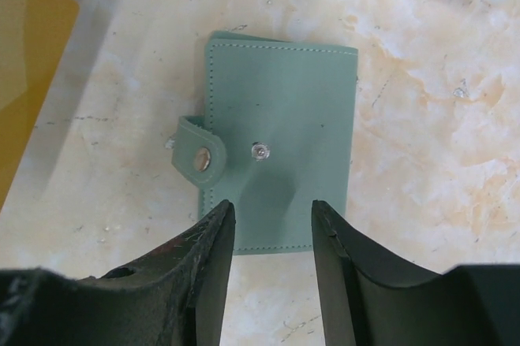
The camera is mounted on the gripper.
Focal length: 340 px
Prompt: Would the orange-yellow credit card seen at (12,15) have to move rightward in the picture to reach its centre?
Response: yes

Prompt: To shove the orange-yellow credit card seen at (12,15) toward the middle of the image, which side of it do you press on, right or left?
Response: left

